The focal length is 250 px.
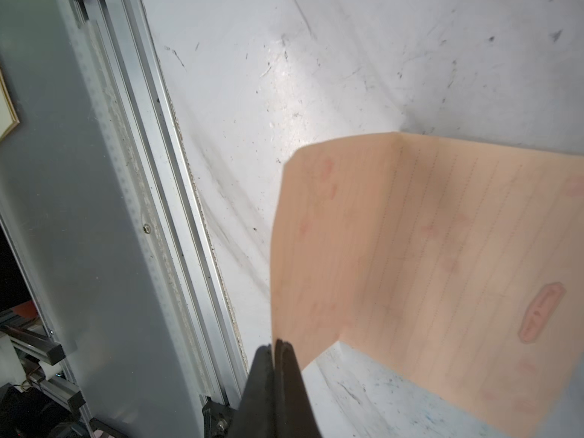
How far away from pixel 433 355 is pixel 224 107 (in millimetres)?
201

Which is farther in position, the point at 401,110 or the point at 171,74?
the point at 171,74

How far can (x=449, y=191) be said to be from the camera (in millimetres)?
135

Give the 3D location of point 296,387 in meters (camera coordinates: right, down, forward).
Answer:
(0.001, 0.044, 0.072)

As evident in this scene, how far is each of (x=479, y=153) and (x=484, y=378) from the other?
11.8 cm

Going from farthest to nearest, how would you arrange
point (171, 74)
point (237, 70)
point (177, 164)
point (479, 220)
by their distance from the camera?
point (177, 164)
point (171, 74)
point (237, 70)
point (479, 220)

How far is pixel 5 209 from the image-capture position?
0.382 m

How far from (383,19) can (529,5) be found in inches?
2.18

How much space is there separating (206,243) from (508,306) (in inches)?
7.99

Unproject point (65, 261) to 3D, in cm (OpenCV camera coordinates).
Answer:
(-32.3, 5.7, 33.8)

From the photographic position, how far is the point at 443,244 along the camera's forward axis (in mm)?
143

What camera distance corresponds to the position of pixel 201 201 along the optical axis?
0.205 m

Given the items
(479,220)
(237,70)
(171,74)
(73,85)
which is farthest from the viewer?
(73,85)

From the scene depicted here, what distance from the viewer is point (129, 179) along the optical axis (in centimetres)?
23.5

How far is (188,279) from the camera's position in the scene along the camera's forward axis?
23.9 centimetres

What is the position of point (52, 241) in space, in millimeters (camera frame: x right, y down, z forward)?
(-344, 30, 339)

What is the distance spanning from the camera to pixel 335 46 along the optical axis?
138mm

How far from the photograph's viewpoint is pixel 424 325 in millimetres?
158

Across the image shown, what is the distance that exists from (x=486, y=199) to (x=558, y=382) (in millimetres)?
96

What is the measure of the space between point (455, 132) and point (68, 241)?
432mm

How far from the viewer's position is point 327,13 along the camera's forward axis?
0.135 metres

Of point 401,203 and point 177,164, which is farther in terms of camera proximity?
point 177,164

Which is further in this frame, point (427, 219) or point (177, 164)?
point (177, 164)
